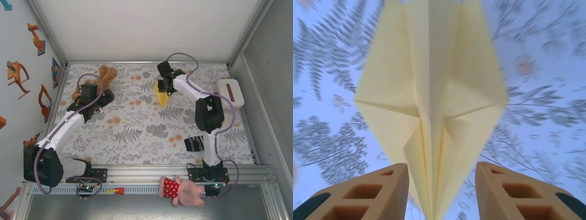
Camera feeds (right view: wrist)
Quick sanity check: is the paper plane at (x=431, y=84) closer than 17 cm to the end effector tips? Yes
